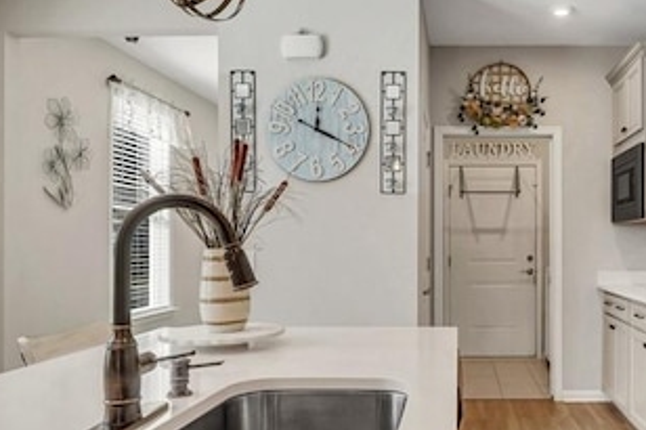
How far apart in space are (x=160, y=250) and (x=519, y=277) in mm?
3602

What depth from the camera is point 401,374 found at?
127cm

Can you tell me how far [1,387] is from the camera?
1.36 metres

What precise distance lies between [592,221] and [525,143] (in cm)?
206

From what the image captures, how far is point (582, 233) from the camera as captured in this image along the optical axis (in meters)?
4.19

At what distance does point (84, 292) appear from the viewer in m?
4.66

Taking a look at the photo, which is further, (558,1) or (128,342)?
(558,1)

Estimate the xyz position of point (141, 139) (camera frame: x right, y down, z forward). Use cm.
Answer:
(-145, -62, 553)

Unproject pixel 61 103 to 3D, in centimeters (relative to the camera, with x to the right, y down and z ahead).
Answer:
(-166, -73, 450)

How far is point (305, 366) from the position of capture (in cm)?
141

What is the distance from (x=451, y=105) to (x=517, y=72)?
563 millimetres

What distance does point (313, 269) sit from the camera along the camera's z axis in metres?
3.39

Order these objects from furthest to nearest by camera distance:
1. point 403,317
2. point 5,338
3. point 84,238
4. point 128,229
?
point 84,238
point 5,338
point 403,317
point 128,229

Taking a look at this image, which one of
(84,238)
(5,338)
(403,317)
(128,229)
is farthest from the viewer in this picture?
(84,238)

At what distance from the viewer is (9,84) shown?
3991mm

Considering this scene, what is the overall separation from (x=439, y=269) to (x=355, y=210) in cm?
144

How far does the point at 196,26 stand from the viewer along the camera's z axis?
12.3 ft

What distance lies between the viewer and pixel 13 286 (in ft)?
12.9

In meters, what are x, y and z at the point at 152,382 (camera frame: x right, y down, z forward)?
(-0.34, 0.36, 1.33)

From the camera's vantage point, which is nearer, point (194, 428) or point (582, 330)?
point (194, 428)

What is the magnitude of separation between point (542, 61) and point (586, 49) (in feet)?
1.18

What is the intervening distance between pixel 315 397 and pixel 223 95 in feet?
8.48

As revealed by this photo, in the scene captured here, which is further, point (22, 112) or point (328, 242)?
point (22, 112)
